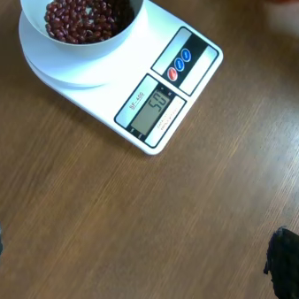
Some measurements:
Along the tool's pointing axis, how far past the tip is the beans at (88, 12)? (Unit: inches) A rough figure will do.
Still 11 inches.

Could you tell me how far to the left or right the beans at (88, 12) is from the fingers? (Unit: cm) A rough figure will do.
Probably 6 centimetres to the left.

